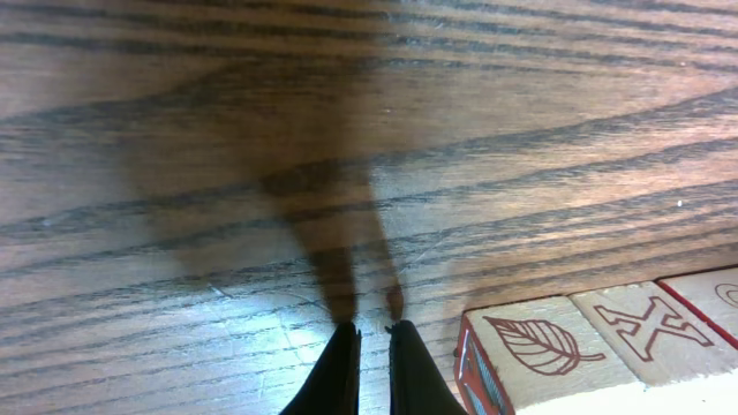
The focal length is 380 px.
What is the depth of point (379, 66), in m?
0.065
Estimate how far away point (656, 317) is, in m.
0.097
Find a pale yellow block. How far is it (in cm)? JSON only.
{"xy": [708, 288], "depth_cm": 10.4}
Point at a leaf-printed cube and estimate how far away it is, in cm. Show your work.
Location: (539, 367)
Endpoints: (457, 356), (616, 356)
Size in pixels = 616 - 457 = 159 px
True size ~ 3.9 cm
Distance = focal length * true size / size in pixels = 380 * 3.9 / 159 = 9.3 cm
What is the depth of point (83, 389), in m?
0.092
